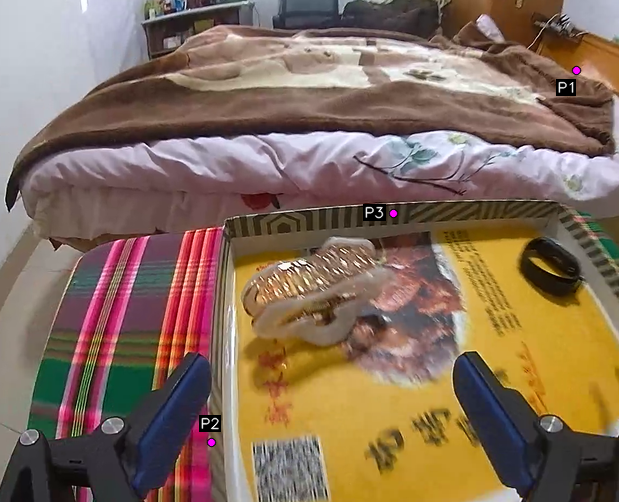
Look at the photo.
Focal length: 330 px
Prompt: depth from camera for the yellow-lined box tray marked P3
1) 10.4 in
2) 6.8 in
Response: 1)

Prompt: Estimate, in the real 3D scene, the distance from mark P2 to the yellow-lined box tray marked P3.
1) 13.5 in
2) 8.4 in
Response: 2)

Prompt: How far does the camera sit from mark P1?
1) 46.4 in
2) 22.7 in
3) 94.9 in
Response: 1)

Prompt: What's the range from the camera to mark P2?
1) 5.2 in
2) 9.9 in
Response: 1)

